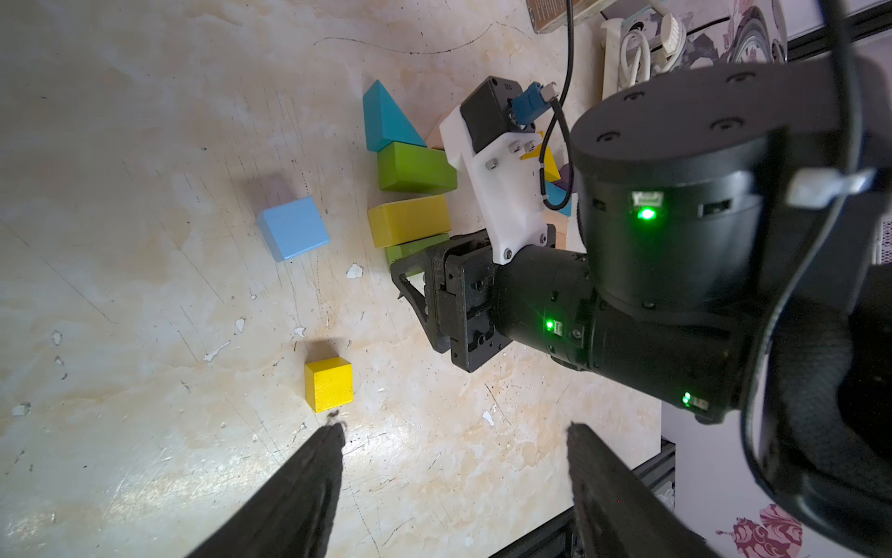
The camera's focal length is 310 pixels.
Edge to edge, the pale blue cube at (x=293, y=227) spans 1.4 in.
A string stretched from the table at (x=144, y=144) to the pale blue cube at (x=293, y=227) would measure 3.4 in.
